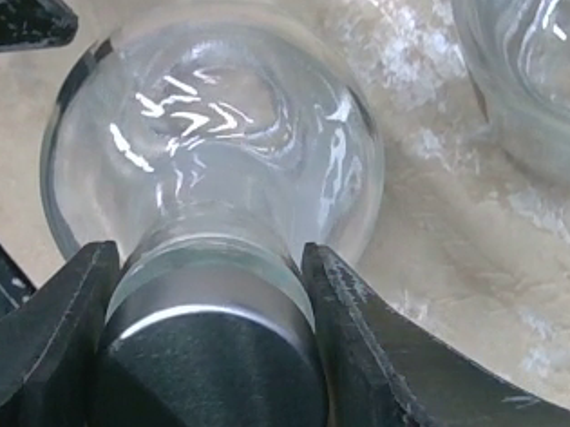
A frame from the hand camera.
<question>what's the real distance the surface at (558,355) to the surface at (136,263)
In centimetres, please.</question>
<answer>Best guess: 23.0 cm.</answer>
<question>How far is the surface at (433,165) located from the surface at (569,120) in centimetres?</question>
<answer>It comes to 14.2 cm.</answer>
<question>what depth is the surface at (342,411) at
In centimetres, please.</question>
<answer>It's 11.6 cm away.</answer>
